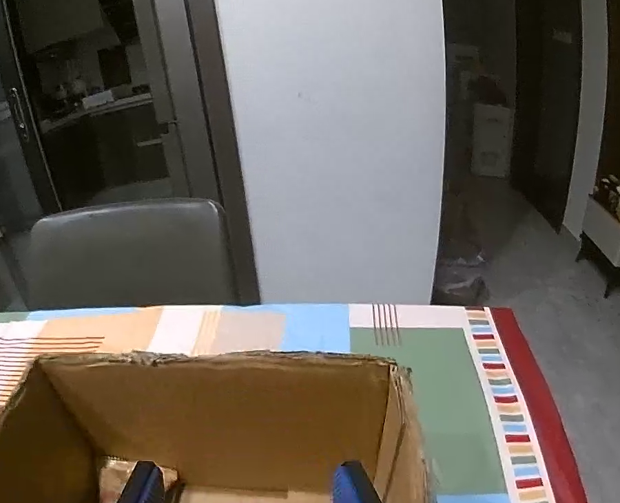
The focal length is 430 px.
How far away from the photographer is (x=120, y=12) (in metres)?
2.879

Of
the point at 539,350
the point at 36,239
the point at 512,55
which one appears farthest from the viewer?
the point at 512,55

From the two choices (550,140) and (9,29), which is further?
(550,140)

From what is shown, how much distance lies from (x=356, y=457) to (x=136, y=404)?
5.98 inches

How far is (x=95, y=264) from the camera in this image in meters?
0.600

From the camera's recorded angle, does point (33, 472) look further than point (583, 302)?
No

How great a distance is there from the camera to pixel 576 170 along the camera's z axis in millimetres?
2147

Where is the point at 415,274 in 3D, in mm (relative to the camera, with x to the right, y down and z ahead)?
(352, 65, 1401)

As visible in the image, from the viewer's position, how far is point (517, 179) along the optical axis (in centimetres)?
304.9

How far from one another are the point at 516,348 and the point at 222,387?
0.359 meters

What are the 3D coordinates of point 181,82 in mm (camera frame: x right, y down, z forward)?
(-387, -569, 1270)

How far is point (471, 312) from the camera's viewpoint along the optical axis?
0.504 metres

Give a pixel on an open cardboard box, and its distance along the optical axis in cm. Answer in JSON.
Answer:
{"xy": [213, 362], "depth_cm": 22.7}

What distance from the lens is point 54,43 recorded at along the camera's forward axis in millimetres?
2833

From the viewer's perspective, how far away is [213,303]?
57.9 centimetres

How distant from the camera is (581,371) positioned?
4.511 ft

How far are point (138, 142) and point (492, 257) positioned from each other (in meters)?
2.671

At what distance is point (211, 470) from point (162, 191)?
3.033 metres
